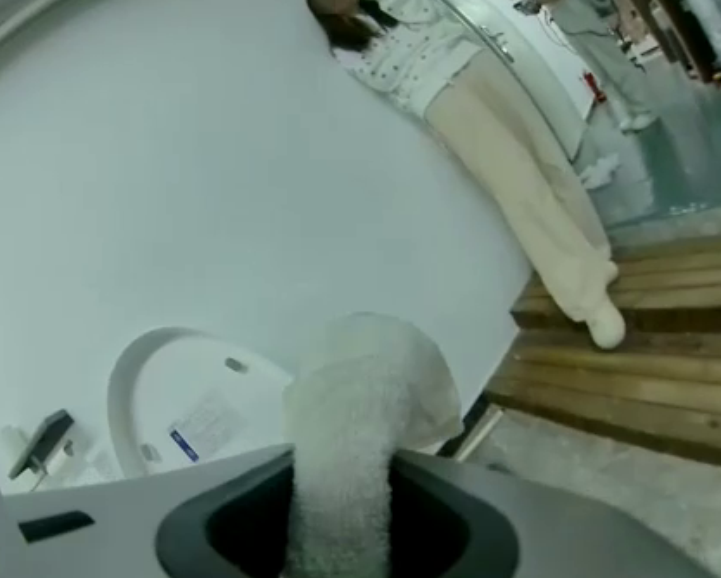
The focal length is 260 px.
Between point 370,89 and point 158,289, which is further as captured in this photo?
point 370,89

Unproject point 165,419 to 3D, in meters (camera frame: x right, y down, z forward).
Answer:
(-0.389, 0.253, 0.400)

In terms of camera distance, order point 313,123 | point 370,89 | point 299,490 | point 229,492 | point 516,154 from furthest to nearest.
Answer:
point 370,89, point 313,123, point 516,154, point 299,490, point 229,492

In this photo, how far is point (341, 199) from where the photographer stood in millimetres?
800

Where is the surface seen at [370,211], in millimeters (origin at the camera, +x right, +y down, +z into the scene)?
(34, -247, 835)

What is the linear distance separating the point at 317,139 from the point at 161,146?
0.474 m

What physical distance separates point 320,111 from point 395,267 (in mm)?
591

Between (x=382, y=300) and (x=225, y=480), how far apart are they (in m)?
0.758

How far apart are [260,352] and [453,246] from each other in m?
0.759

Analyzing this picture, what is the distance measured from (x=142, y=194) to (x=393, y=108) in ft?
3.019

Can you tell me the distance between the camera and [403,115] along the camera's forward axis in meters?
0.958

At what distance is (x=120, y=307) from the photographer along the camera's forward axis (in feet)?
1.687

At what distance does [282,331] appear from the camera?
0.674 metres

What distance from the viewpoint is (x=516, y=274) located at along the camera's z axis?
109.3cm

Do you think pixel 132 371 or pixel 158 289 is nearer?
pixel 132 371

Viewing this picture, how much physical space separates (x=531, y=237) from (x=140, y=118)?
1.235 meters

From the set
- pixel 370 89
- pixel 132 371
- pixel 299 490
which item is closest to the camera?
pixel 299 490

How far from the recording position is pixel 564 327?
2.846ft

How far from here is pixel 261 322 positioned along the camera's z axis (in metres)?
0.657

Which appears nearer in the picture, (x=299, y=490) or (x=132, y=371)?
(x=299, y=490)

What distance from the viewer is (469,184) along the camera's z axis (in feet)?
3.421

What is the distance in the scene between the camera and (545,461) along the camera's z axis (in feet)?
2.030

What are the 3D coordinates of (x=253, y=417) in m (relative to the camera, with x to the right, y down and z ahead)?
(-0.212, 0.253, 0.453)
